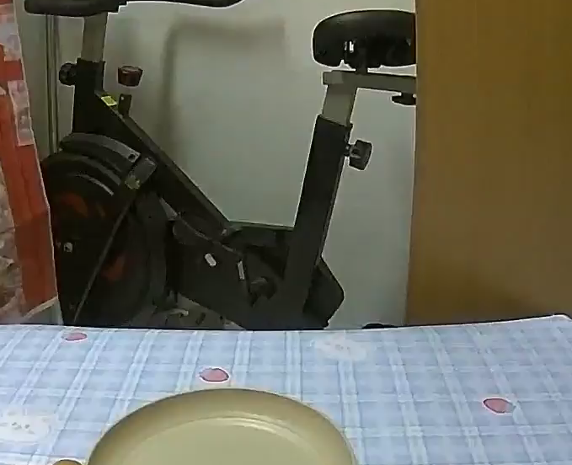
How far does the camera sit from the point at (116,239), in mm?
Around 1368 millimeters
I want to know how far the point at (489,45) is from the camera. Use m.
Around 0.644 meters
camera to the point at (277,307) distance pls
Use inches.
Around 49.1 inches
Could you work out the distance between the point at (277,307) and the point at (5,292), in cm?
Around 57.0 centimeters
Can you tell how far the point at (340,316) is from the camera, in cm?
Around 148.4 centimeters
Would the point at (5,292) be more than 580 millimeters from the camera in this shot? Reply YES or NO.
YES
